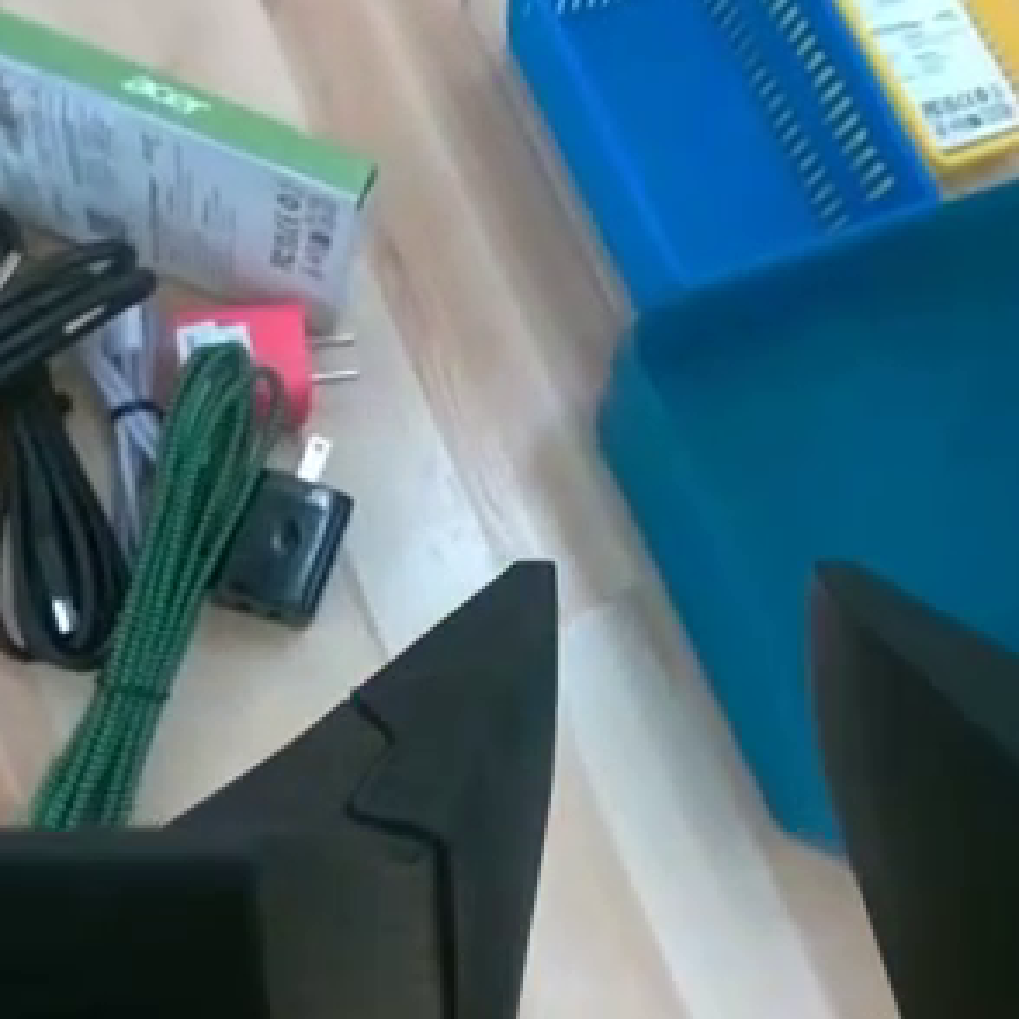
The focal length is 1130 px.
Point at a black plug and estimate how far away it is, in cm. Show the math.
Pixel: (279, 559)
Endpoints: (246, 512), (338, 544)
Size in the image = √((338 − 246)² + (544 − 512)²) = 97 px
Real size ≈ 2.8 cm
Distance from the camera = focal length × real size / size in the image = 1130 × 2.8 / 97 = 32.6 cm
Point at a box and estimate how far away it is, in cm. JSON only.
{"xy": [116, 154], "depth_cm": 31.6}
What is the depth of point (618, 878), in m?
0.351
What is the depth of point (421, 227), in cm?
40.5
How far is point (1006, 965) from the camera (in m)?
0.068
